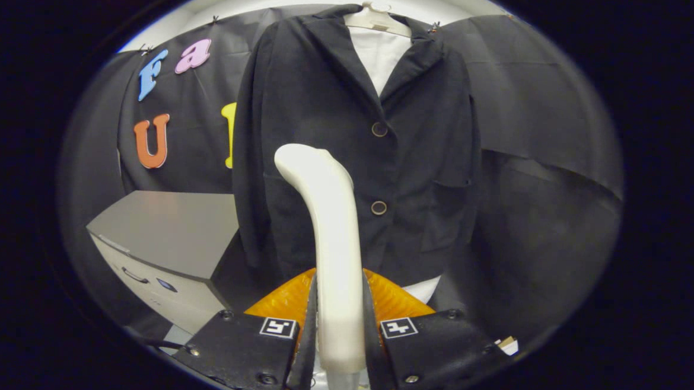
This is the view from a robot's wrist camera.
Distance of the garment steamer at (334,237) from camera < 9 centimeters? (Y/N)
N.
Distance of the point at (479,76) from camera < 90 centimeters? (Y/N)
Y.
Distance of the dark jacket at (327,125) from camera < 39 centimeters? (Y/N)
Y.
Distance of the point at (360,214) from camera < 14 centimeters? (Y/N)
N.
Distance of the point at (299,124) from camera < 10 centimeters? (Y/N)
N.
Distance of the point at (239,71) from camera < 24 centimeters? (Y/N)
N.
